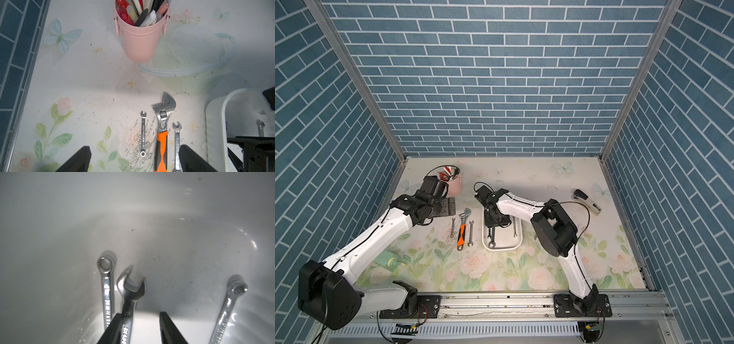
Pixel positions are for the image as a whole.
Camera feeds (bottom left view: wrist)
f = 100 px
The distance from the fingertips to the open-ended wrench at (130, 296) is 2 cm.
